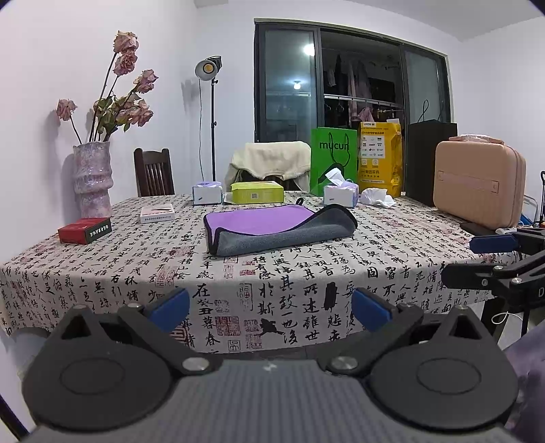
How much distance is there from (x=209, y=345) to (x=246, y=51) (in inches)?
97.94

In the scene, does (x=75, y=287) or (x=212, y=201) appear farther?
(x=212, y=201)

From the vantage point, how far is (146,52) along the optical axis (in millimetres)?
1043

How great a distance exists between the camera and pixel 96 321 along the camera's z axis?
0.070 metres

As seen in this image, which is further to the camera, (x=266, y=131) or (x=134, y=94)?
(x=266, y=131)

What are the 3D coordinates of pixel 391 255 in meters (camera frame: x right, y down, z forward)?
(0.206, 0.048, 0.400)

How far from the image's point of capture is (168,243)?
0.473m

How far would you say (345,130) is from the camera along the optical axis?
929 mm

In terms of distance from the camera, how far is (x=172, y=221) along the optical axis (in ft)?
2.059

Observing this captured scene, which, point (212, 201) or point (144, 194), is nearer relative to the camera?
point (212, 201)

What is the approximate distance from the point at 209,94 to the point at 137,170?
1.180 m

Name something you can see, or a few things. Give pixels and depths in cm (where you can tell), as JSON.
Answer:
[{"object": "white box", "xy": [157, 213], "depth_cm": 62.6}, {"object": "pink case", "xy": [477, 184], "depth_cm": 51.4}, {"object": "red box", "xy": [85, 231], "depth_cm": 44.9}, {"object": "yellow-green box", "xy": [257, 193], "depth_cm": 83.1}, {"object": "towel", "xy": [273, 232]}, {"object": "table", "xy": [307, 273], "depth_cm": 35.2}]

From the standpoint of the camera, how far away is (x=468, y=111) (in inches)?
89.81

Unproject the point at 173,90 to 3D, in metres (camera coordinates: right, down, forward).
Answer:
(-0.727, -1.020, 1.600)

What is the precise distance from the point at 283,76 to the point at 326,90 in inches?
50.08

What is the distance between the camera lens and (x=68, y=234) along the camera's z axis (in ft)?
1.473

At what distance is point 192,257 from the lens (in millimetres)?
409

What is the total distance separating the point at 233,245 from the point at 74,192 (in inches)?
24.38
